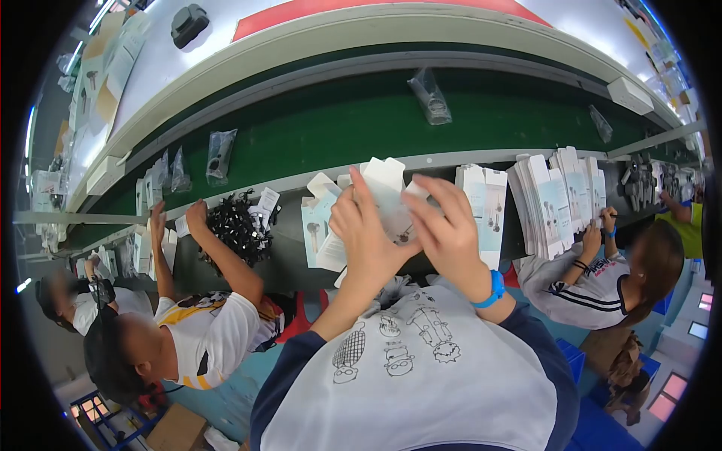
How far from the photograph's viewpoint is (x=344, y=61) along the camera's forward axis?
1.963 ft

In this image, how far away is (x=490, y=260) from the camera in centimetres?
51.2

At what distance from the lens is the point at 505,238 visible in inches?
25.38

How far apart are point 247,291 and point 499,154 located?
0.807 meters

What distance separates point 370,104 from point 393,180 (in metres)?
0.479

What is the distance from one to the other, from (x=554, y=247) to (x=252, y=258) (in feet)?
2.886

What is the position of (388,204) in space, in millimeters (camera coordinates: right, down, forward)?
(27, -31, 306)

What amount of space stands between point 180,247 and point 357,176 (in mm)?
878

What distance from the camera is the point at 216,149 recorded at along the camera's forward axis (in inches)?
24.50

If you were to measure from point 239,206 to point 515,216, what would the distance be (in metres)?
0.850

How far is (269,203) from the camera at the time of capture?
0.648 meters

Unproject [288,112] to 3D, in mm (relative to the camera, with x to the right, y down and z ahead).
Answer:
(-257, -368, 644)

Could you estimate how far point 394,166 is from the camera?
270 millimetres

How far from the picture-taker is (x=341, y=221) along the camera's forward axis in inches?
11.52

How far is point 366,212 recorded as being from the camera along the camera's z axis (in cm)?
27.8

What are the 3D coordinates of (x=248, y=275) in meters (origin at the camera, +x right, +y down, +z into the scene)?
(-0.297, 0.120, 0.512)

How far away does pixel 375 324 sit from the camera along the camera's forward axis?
0.950ft
